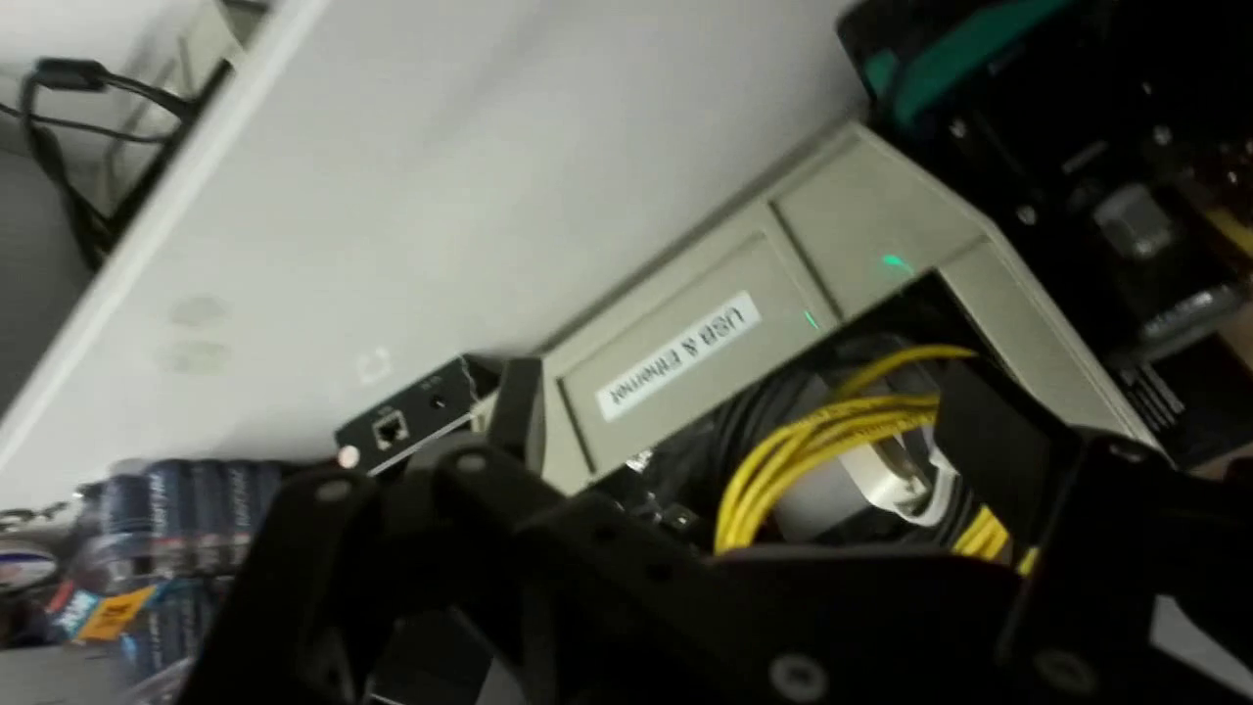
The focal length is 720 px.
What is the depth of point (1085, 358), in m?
0.20
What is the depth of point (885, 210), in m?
0.23
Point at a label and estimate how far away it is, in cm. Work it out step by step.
Pixel: (732, 319)
Edge pixels: (599, 407), (754, 305)
Span in the image = √((754 − 599)² + (407 − 305)²) = 186 px
Actual span ≈ 6.6 cm
Depth = focal length × actual span ÷ span in the image = 720 × 6.6 ÷ 186 = 25.5 cm
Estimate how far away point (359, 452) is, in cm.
32.1
